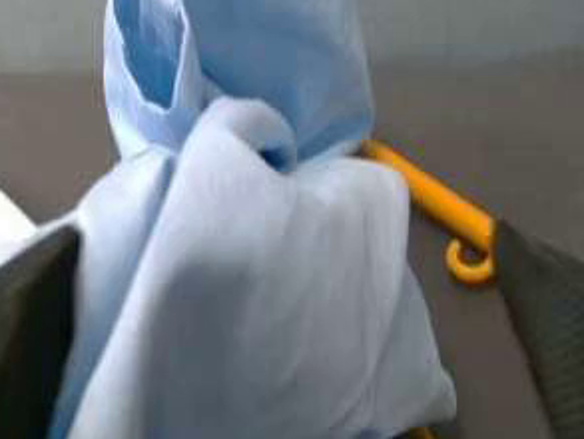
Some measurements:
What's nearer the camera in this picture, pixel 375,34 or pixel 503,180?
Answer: pixel 503,180
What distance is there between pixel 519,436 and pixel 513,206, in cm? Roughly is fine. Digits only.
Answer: 11
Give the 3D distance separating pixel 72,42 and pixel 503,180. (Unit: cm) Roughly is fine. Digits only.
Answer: 35
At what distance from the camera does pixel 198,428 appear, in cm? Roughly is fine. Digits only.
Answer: 14
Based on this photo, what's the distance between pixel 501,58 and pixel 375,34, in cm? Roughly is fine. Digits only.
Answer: 8
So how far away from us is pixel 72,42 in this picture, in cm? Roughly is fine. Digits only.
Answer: 52
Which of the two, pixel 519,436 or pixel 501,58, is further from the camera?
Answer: pixel 501,58
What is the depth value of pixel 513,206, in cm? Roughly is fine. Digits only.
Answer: 33
